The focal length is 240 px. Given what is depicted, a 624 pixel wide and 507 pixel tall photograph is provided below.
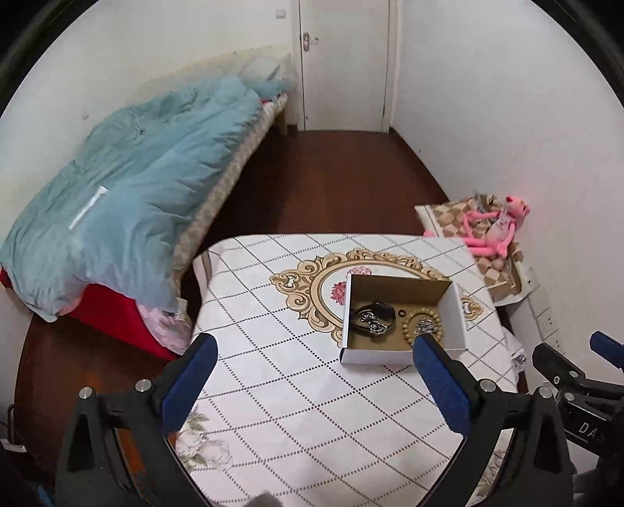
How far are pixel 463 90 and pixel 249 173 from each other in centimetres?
149.6

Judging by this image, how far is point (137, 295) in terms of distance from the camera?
370mm

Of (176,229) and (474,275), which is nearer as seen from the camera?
(474,275)

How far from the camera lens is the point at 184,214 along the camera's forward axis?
1.674 ft

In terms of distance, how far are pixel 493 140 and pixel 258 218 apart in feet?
4.10

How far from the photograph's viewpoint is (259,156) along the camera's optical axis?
1.78 m

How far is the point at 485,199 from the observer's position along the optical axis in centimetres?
82.4

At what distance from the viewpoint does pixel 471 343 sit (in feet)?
1.13

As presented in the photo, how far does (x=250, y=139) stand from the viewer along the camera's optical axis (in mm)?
969

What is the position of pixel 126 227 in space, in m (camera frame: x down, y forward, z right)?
(-0.073, 0.358, -0.363)

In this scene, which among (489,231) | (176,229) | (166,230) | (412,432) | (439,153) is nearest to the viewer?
(412,432)

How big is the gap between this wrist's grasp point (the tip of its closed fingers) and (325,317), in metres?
0.27

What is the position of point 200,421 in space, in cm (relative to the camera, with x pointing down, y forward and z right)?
(23.5, 27.7, -17.1)

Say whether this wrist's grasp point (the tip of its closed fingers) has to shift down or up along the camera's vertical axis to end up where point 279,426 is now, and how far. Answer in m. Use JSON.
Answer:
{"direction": "down", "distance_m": 0.192}

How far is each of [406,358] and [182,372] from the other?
0.30 m

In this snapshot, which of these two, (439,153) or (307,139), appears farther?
(307,139)

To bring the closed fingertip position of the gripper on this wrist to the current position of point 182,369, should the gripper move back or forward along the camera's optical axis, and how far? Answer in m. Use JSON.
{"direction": "back", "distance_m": 0.052}

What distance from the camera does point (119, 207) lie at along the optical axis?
36.2 centimetres

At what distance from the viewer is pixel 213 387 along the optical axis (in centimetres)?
31.4

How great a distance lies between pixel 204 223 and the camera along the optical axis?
614mm

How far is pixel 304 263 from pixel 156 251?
11.64 inches

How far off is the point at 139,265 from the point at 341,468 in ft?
1.55

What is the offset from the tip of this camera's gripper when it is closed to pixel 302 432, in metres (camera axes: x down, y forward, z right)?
(0.197, 0.145, -0.016)

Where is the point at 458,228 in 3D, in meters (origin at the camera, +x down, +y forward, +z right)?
(-0.150, 0.846, 0.593)

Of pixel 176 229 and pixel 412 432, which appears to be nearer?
pixel 412 432

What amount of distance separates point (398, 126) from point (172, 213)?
2206 millimetres

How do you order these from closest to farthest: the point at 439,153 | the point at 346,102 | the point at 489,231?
the point at 489,231
the point at 439,153
the point at 346,102
